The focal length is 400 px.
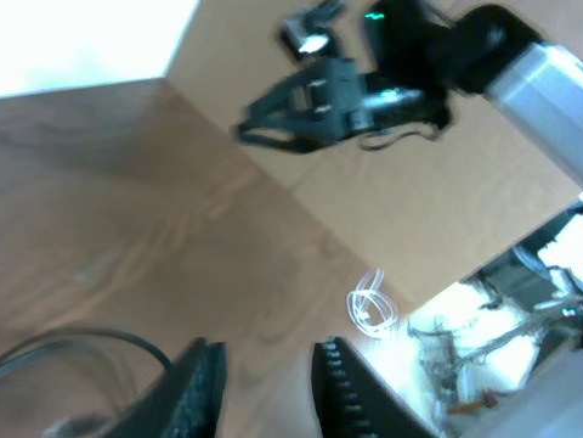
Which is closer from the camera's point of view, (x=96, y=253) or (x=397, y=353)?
(x=96, y=253)

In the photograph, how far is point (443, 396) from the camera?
7.322 ft

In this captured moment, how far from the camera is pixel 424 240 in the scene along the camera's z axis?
87.0 centimetres

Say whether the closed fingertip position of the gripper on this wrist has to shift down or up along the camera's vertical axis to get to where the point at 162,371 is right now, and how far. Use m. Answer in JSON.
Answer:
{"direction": "down", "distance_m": 0.145}

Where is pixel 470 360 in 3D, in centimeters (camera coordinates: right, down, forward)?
(113.5, 90.0, 255.8)

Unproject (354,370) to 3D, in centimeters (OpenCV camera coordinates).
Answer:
(1.2, 2.9, 7.6)

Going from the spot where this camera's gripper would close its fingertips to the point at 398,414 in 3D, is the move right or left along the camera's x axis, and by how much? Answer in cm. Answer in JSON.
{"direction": "right", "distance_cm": 2.3}

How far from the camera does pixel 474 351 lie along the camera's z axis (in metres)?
2.687

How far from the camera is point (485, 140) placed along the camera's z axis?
0.750m

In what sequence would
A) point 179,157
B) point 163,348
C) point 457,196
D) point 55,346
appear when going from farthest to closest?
point 457,196, point 179,157, point 163,348, point 55,346

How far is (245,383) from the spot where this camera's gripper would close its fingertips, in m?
0.462

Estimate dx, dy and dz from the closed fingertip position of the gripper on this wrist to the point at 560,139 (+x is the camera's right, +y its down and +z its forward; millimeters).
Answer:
(217, -96, 224)

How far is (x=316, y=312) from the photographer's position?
0.706 metres

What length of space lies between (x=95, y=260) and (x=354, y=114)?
0.370 metres

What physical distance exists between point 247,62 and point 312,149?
20.17 inches

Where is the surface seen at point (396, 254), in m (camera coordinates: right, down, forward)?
(0.236, 0.081, 0.907)

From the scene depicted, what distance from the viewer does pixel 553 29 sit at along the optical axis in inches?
25.10

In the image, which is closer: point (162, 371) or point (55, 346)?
point (55, 346)

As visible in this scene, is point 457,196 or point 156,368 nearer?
point 156,368

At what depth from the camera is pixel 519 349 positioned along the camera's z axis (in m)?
2.999

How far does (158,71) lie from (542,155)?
0.807 metres

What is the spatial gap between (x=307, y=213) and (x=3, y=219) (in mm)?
611

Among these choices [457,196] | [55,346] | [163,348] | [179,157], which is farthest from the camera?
[457,196]

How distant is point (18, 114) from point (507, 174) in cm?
84.2

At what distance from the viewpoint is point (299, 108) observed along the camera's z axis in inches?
13.08

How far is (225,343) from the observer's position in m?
0.537

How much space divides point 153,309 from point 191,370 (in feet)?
1.524
